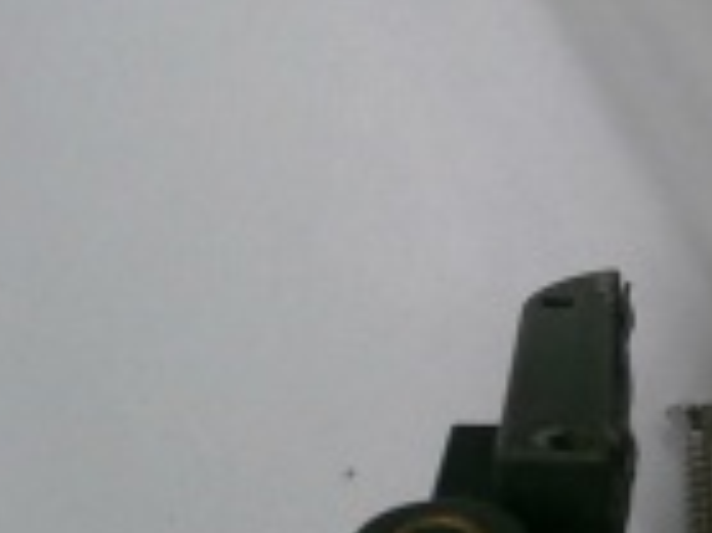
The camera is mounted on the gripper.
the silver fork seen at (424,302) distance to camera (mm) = Not in view.
camera range to the point at (489,228) (mm) = 137
the point at (335,494) depth estimate (mm) = 132
the white table seen at (23,181) depth from viewpoint (mm) = 164
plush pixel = No plush visible.
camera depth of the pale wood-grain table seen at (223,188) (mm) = Can't see any pale wood-grain table.
